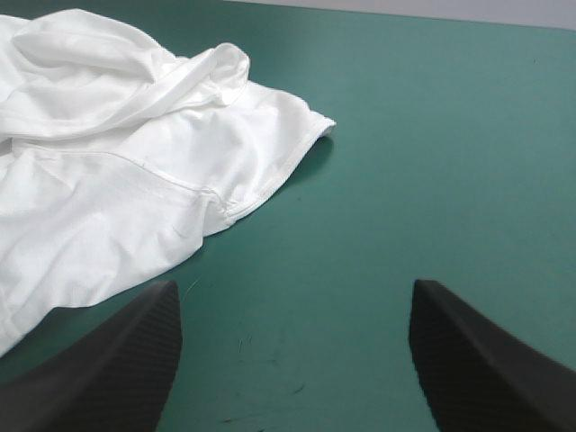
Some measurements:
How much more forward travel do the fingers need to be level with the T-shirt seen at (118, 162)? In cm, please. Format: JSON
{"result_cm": 26.2}

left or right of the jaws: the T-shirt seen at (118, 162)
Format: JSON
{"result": "left"}

